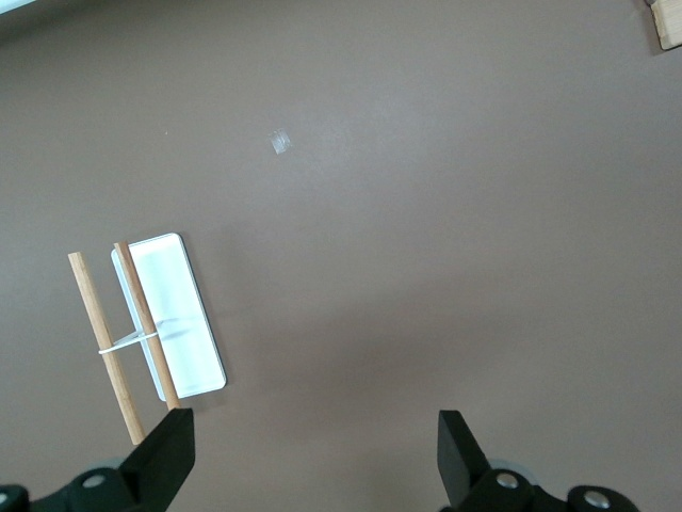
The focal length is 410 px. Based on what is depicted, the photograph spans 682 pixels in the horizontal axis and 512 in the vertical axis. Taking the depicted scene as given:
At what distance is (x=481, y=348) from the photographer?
0.592 meters

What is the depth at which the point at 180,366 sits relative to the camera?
2.010 ft

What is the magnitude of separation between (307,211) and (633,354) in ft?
1.660

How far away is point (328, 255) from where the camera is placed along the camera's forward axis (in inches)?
23.06

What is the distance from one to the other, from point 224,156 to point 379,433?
0.463 metres

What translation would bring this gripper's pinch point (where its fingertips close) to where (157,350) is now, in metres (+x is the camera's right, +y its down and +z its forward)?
(-0.226, 0.051, 0.355)

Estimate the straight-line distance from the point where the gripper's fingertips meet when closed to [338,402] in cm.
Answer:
47.3

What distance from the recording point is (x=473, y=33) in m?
0.539

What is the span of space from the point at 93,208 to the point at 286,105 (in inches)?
12.48

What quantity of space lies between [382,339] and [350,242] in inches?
5.82

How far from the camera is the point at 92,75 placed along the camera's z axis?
0.569 m

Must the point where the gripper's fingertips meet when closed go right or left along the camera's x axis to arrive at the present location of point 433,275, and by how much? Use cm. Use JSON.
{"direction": "right", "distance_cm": 13.6}

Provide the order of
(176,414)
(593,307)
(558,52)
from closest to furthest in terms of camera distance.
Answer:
1. (176,414)
2. (558,52)
3. (593,307)

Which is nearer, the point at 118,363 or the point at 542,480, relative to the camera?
the point at 118,363

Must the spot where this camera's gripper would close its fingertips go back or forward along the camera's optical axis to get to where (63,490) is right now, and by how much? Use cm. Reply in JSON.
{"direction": "back", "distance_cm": 6.4}

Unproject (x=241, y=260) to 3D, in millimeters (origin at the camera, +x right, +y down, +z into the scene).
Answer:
(-148, 0, 593)

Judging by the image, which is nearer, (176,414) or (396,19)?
(176,414)

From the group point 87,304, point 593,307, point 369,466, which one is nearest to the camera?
point 87,304

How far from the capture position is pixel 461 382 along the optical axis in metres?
0.600

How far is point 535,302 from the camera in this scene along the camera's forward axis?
580mm

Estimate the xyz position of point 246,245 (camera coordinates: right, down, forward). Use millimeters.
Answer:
(-139, -21, 590)

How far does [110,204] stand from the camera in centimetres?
59.2

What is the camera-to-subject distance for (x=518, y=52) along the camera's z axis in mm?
540

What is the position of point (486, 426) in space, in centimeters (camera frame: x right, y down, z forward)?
(21.0, 24.4, 60.7)

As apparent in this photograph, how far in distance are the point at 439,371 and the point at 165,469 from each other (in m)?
0.520

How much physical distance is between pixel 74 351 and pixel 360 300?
1.453ft

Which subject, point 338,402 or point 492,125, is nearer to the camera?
point 492,125
